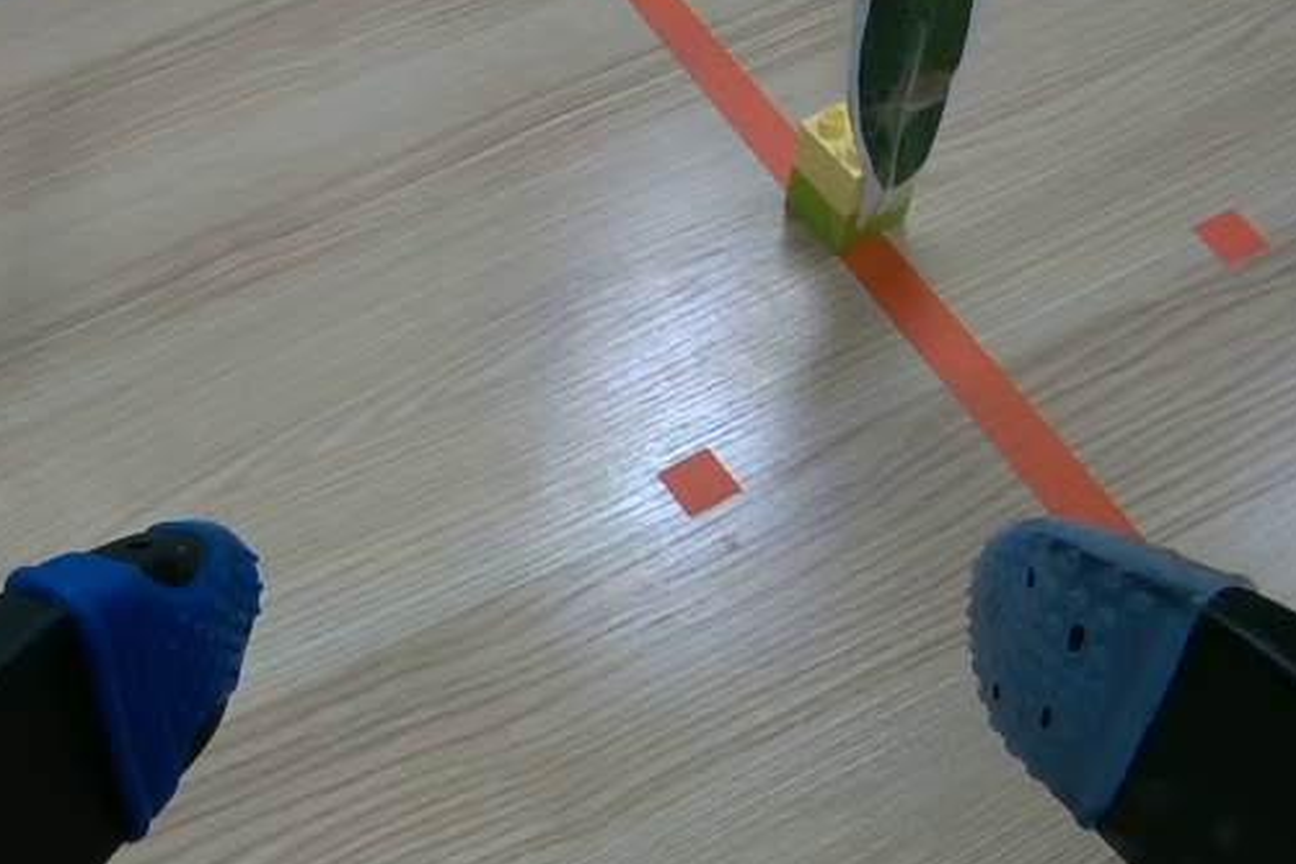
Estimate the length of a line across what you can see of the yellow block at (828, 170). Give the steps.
Actual size ≈ 3.3 cm
Edges: (815, 116), (839, 211)
Apparent size = √((839 - 815)² + (211 - 116)²) = 98 px
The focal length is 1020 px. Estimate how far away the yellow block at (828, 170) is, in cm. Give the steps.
Distance = focal length · actual size / apparent size = 1020 · 3.3 / 98 = 34.3 cm
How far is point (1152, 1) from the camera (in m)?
0.409
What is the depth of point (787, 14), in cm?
42.4
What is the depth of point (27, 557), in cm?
34.6
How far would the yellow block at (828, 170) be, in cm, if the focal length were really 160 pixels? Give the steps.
Distance = focal length · actual size / apparent size = 160 · 3.3 / 98 = 5.4 cm
